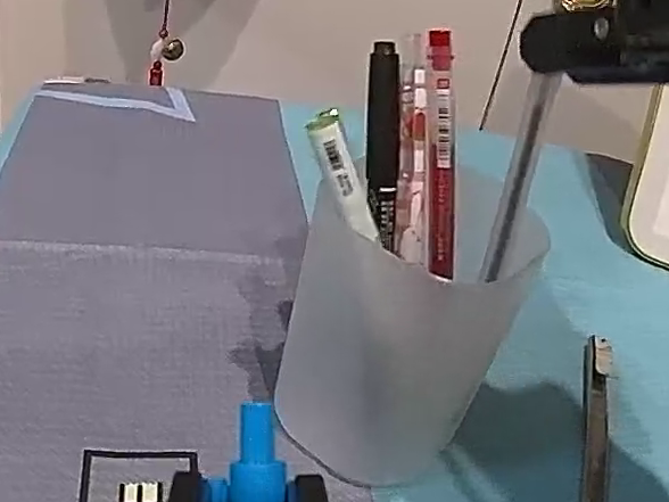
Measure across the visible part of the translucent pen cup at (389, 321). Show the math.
True span ≈ 6.6 cm
Endpoints: (295, 301), (499, 345)
Span in the image = √((499 - 295)² + (345 - 301)²) = 209 px
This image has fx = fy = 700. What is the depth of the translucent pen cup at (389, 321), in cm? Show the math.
Distance from the camera = focal length · true span / span in the image = 700 · 6.6 / 209 = 22.1 cm
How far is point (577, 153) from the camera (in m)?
0.507
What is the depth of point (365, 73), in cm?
67.3
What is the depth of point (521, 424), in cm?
27.7
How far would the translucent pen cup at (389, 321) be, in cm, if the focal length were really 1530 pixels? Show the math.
Distance from the camera = focal length · true span / span in the image = 1530 · 6.6 / 209 = 48.3 cm
